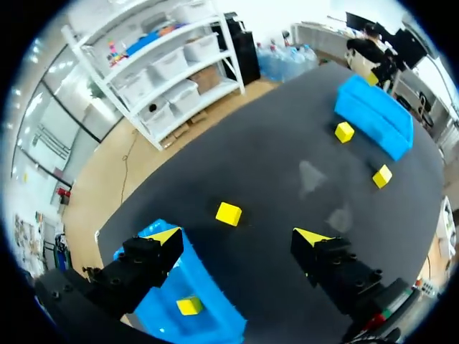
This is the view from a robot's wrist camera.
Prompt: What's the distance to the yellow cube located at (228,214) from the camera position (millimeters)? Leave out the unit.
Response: 233

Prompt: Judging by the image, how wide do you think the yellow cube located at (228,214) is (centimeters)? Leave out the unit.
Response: 3.4

